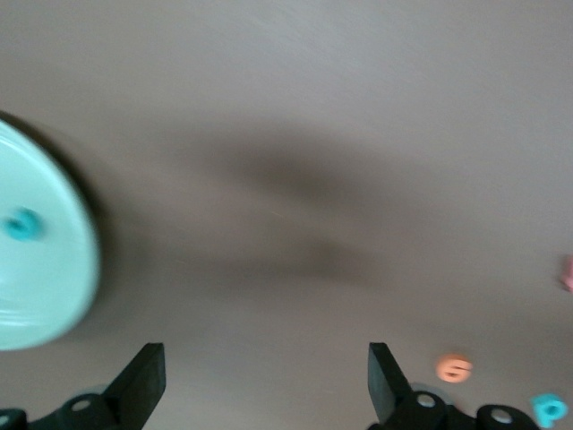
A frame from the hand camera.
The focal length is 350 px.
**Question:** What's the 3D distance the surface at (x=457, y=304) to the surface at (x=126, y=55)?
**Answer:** 30.7 cm.

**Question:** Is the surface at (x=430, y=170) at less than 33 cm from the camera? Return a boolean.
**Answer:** True

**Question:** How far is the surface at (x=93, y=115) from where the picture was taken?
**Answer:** 23.7 cm.

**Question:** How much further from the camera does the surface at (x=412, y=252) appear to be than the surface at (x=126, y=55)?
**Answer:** 4.5 cm.

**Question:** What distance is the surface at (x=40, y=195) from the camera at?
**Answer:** 25.2 cm.

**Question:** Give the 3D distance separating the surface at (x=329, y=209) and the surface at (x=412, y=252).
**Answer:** 7.4 cm.

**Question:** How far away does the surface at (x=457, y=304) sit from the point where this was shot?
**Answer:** 28.4 cm.

